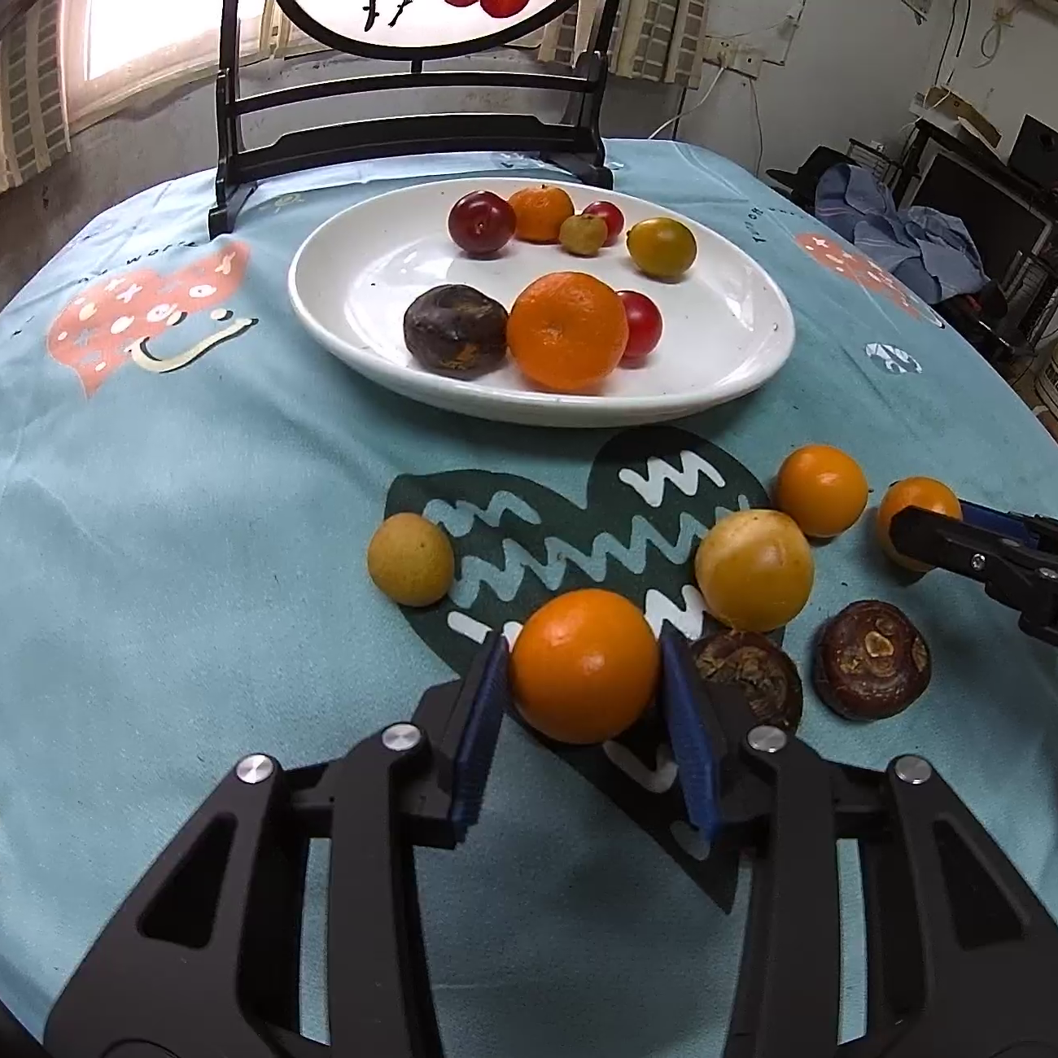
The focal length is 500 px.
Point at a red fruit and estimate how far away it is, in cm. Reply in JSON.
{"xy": [480, 222], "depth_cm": 24.2}
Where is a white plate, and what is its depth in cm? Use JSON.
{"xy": [371, 259], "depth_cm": 23.8}
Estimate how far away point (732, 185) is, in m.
0.476
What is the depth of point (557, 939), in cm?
9.1
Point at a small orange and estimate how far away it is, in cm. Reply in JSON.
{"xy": [583, 662], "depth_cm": 10.7}
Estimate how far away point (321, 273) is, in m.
0.201
